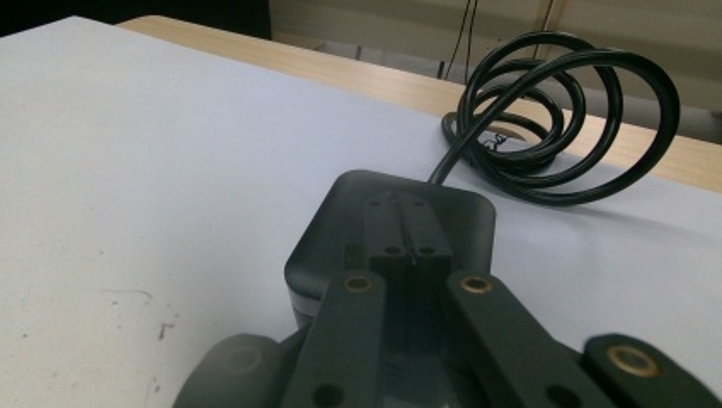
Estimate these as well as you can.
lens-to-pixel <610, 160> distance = 27.3 centimetres
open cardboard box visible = 0
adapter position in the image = <332, 221>
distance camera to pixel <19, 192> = 22.7 centimetres
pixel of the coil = <552, 109>
